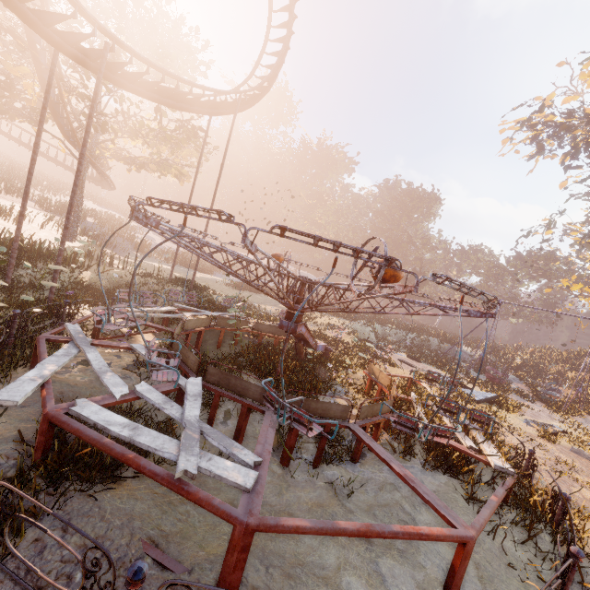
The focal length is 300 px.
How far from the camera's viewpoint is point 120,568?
3.29 m

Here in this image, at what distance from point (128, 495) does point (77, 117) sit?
26.1 meters

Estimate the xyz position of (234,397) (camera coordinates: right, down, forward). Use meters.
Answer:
(-1.24, 2.11, 6.06)

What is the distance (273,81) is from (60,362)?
67.9 ft

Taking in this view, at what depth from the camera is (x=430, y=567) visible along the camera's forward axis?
14.5 ft

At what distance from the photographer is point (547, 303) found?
50.6m

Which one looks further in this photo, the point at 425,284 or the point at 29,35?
the point at 425,284

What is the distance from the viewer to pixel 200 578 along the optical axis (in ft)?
11.2

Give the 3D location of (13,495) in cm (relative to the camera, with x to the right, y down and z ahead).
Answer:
(-272, 194, 285)

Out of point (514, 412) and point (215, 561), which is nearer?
point (215, 561)

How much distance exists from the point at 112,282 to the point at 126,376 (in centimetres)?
1100

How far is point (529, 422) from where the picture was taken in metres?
13.6

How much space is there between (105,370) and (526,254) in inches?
2578

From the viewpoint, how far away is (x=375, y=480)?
6.12 meters

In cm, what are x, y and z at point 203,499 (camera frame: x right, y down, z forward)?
(-106, 236, 341)

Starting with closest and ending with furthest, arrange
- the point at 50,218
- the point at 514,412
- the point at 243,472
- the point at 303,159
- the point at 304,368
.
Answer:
the point at 243,472 → the point at 304,368 → the point at 514,412 → the point at 50,218 → the point at 303,159

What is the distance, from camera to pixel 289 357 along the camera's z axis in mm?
11742

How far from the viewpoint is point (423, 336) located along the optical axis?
3225 centimetres

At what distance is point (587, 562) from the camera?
5.16 metres

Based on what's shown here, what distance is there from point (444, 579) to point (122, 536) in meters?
4.53

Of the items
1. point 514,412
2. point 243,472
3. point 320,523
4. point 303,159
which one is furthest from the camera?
point 303,159

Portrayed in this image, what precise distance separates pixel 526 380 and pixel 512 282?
37822 mm

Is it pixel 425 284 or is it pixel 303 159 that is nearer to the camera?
pixel 425 284
